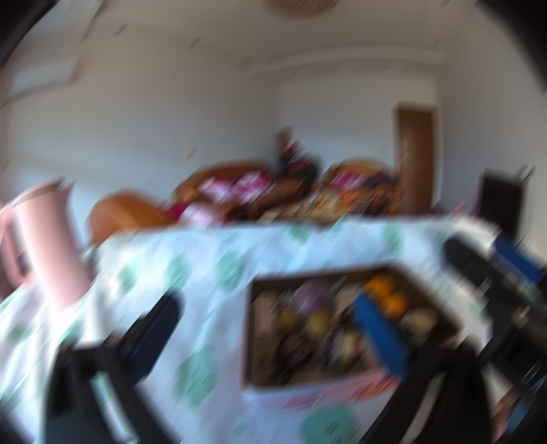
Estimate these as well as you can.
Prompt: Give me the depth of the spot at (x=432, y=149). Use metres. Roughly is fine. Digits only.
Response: 3.0

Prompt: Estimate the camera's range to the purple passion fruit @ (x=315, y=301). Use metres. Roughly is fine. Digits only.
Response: 0.2

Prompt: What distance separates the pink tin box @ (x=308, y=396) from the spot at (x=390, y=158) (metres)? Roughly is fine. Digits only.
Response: 4.5

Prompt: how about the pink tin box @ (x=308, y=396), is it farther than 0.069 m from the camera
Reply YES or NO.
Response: YES

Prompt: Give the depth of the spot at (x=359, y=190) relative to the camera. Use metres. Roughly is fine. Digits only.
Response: 3.0

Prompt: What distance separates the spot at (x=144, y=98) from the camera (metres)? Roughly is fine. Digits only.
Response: 1.9

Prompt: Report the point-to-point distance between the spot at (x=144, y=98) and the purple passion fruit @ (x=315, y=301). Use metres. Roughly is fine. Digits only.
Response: 2.9

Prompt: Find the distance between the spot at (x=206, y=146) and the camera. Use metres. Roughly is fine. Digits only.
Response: 2.9

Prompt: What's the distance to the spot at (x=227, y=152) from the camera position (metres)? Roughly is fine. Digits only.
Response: 3.3

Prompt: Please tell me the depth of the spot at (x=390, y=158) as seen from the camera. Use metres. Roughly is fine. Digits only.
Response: 3.5

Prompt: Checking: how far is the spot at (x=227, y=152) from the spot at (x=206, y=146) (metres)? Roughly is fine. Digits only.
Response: 0.5

